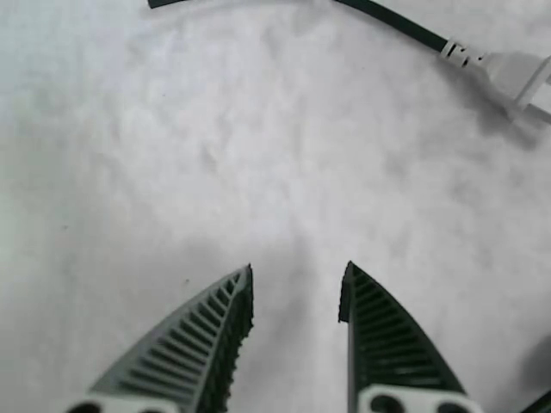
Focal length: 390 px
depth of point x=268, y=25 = 14 centimetres
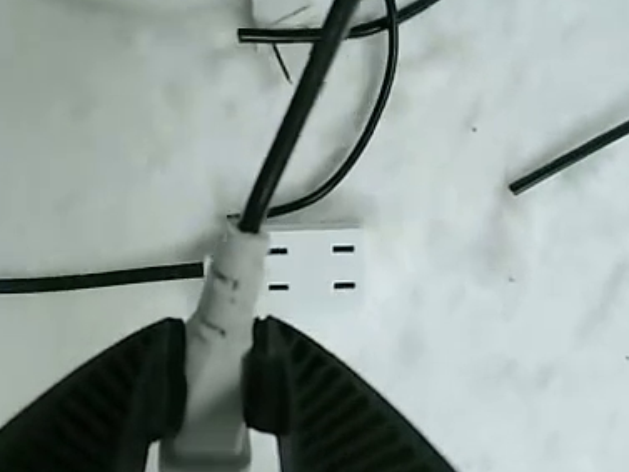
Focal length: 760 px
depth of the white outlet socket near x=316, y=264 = 26 centimetres
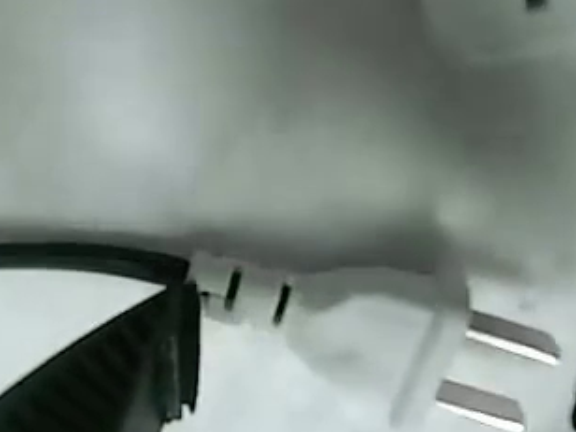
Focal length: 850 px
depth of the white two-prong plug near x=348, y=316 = 14 centimetres
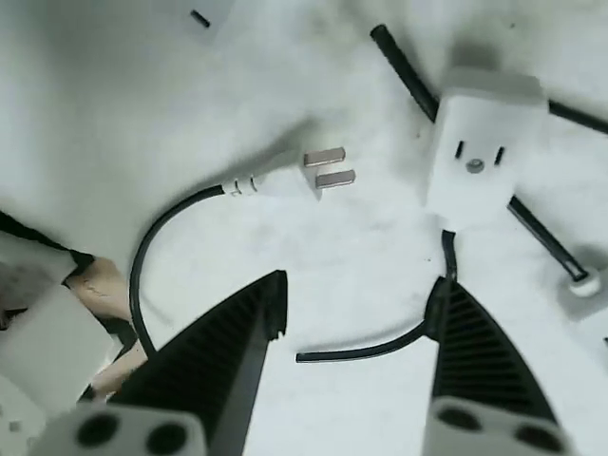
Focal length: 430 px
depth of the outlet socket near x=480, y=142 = 14 centimetres
